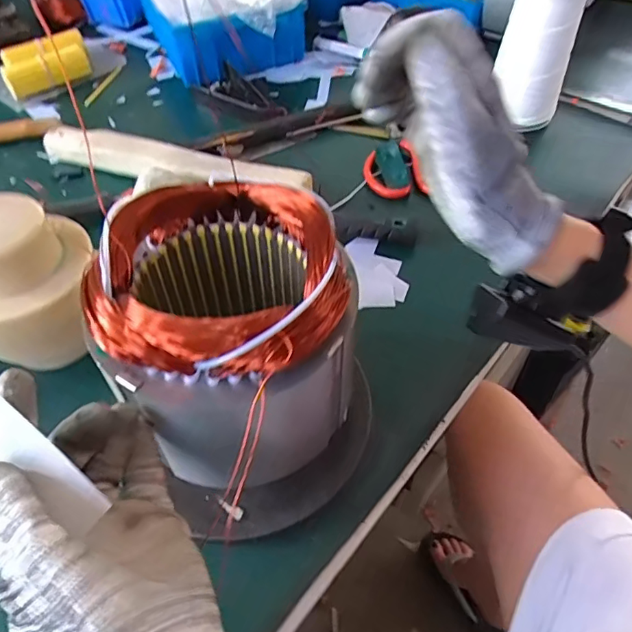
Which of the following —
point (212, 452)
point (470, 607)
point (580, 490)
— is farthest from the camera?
point (470, 607)

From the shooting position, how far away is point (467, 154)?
261mm

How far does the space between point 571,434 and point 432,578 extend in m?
0.439

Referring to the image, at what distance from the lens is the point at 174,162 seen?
22.70 inches

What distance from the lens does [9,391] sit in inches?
9.25

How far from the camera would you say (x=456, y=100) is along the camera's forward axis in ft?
0.847

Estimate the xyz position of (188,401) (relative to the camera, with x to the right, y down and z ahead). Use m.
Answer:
(-0.067, 0.045, 0.279)

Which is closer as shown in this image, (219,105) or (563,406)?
(219,105)

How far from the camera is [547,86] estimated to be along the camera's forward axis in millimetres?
607

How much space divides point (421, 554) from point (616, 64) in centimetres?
88.5

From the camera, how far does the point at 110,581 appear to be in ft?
0.617

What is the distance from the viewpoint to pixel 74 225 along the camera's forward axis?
42.5 centimetres

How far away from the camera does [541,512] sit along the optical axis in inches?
23.85

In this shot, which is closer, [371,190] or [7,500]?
[7,500]

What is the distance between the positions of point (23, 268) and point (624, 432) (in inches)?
46.15

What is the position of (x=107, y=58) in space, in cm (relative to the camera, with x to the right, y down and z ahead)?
(-30.9, -38.1, 78.3)

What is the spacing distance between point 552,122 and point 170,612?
0.638 metres

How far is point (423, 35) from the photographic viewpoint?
0.257 meters

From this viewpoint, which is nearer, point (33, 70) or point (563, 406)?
point (33, 70)

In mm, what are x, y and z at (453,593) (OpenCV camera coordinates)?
(253, 512, 974)

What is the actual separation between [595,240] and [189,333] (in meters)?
0.226

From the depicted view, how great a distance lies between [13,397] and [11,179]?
0.470 m

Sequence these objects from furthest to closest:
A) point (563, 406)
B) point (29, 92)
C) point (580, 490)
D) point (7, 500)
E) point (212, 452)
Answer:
1. point (563, 406)
2. point (29, 92)
3. point (580, 490)
4. point (212, 452)
5. point (7, 500)
